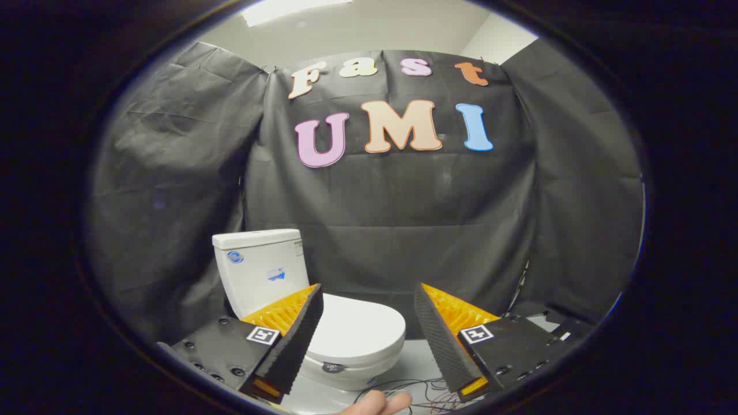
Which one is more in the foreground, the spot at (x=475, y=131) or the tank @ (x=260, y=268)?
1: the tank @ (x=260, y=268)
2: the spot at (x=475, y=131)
1
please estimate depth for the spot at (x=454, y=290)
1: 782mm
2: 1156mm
1
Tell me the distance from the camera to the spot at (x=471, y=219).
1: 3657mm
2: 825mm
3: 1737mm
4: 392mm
2
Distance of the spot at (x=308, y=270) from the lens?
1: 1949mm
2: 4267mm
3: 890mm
3
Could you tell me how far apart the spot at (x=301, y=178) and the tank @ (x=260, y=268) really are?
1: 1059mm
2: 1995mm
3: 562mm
3
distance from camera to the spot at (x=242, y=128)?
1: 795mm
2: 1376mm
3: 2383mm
1
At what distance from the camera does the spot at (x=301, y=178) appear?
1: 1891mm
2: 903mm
2
